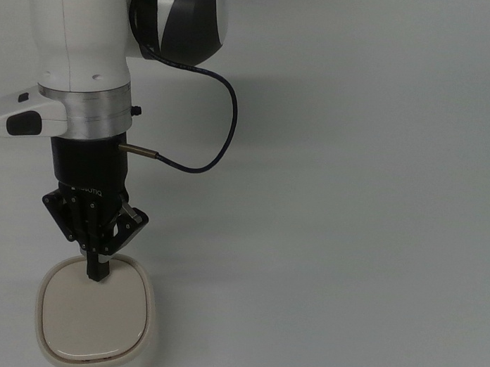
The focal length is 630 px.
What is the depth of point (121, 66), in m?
0.587
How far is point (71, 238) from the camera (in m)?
0.689
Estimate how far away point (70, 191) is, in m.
0.664
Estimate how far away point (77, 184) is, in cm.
61.8
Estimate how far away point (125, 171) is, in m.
0.642
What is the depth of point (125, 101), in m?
0.601
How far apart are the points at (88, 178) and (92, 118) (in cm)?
6.5
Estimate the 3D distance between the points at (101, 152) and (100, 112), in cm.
4.4
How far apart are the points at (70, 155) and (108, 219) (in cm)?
8.3
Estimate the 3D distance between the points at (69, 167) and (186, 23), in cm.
18.1
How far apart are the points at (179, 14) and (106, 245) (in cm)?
24.9
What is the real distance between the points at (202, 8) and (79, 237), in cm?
27.6
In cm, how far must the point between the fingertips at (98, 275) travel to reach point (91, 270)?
1.7
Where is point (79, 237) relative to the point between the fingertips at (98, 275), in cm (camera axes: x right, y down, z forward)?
-1.5, -4.5, -2.7
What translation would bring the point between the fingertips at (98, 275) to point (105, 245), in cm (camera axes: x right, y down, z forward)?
1.7, -3.8, -4.4
